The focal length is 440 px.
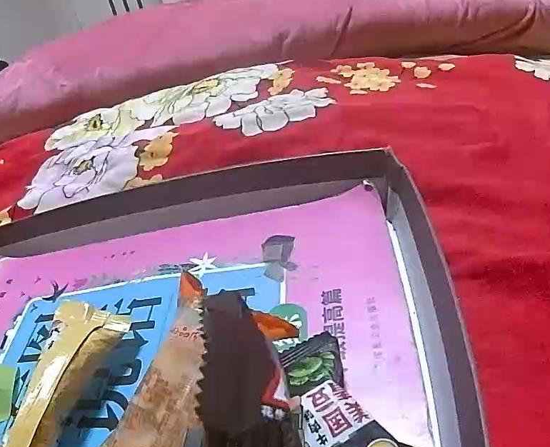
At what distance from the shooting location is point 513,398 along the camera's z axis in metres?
0.138

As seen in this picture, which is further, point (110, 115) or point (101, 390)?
point (110, 115)

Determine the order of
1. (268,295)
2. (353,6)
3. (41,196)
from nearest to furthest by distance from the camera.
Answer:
(268,295) → (41,196) → (353,6)

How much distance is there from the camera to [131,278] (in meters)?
0.245

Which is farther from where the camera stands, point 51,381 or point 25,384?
point 25,384

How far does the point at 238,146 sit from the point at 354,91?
136 millimetres

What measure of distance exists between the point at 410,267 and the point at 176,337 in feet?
0.380

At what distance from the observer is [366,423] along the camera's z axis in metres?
0.117

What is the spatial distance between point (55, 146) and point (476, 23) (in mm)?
608

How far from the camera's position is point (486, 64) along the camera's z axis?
416 millimetres

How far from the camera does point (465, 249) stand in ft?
0.673

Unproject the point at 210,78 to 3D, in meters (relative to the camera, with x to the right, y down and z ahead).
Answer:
(-0.076, -0.185, 0.527)

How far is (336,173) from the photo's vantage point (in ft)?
0.849

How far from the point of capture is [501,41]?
57.7 centimetres

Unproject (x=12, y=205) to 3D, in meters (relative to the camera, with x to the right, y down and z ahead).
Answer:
(-0.254, -0.030, 0.377)

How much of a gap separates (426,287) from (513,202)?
0.091m

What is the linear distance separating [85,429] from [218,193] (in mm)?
162

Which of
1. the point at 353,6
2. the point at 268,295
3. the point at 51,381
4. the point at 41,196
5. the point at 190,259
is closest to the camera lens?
the point at 51,381

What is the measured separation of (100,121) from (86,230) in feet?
0.922

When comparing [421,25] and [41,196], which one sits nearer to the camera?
[41,196]

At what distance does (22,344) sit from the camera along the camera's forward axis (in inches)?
8.62

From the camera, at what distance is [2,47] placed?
2.245 metres

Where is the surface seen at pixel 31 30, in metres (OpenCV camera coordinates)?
(-1.611, -1.457, 2.523)
